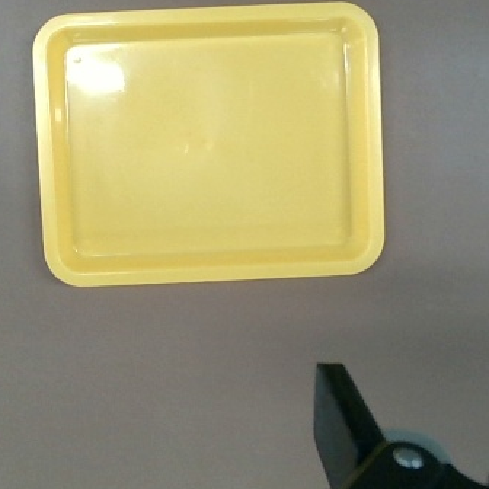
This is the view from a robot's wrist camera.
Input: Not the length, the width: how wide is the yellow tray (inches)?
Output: 13.2 inches
